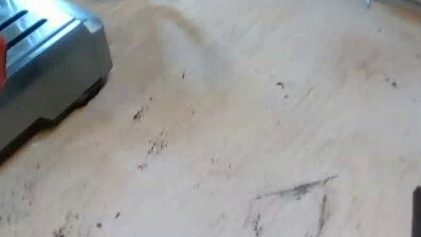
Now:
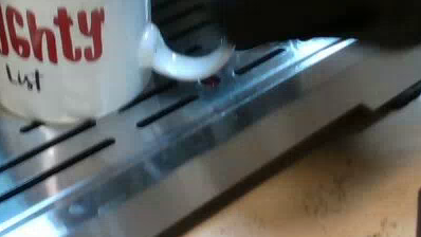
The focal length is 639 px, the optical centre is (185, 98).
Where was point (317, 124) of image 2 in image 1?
[2, 142]
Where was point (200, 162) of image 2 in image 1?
out of view
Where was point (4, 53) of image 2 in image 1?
out of view
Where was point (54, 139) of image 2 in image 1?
out of view
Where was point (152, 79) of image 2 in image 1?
out of view
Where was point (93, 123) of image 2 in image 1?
out of view
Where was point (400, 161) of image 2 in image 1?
[81, 157]
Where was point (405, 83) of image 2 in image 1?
[80, 87]
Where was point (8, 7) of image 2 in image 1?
out of view
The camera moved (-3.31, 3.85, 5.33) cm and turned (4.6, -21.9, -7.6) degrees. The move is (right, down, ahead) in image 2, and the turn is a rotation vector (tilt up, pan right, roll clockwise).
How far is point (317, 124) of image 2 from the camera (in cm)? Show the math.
Same point in image 1: (2, 142)
Lens distortion: small
Without the rotation = (2, 142) rotated by (-4.6, 21.9, 7.6) degrees = (243, 184)
Parallax in x = 243 - 317 = -74 px
Pixels from centre = 243 - 185 = 58 px
Depth = (focal length * move right - pixels from centre * move ahead) / parallax = (639 * (-3.31) - 58 * 5.33) / (-74) = (-2115.09 - 309.14) / (-74) = -2424.23 / (-74) = 32.8 cm
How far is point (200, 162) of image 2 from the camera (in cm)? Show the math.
Same point in image 1: out of view, so can't triangulate
Depth ~ 28.2 cm
